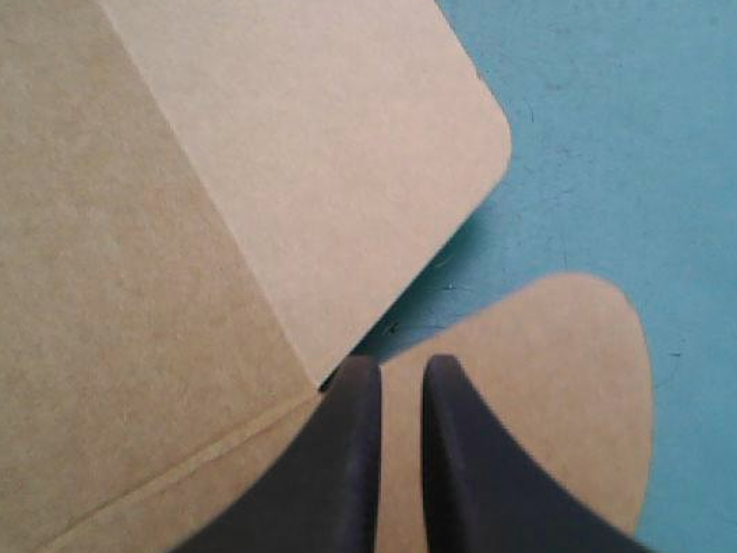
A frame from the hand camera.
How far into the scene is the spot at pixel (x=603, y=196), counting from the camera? 26.5 cm
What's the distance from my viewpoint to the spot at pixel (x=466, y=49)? 28.6 cm
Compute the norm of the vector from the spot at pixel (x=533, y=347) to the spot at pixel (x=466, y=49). 12.8 cm
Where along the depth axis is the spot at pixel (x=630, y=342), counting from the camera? 24.8 cm
